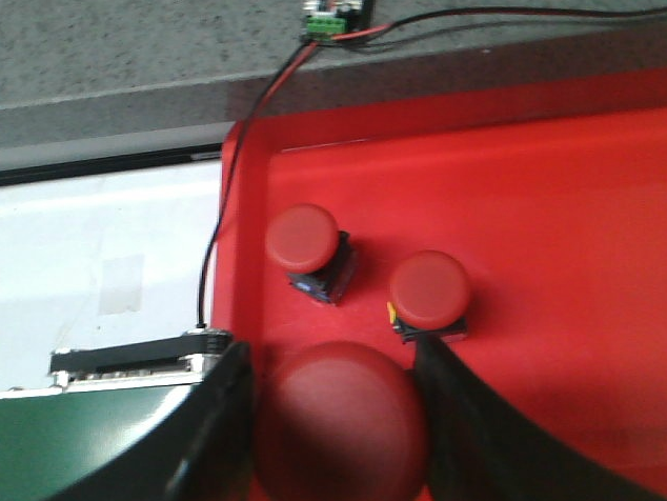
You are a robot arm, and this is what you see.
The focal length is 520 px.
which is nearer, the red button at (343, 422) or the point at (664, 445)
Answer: The red button at (343, 422)
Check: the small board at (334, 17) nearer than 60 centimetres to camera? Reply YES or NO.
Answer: YES
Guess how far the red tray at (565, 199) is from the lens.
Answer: Around 32.5 centimetres
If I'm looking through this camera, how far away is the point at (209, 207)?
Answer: Around 37.1 centimetres
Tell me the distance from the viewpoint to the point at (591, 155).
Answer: Around 33.3 centimetres
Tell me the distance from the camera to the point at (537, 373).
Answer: Around 29.3 centimetres
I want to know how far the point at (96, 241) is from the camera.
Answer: Around 37.7 centimetres
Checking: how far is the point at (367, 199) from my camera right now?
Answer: Around 34.9 centimetres
